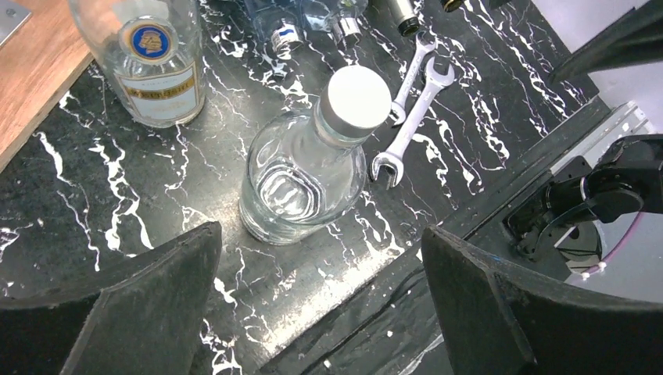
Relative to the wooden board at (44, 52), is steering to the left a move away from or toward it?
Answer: Toward
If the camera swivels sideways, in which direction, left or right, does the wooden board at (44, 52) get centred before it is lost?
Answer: Left
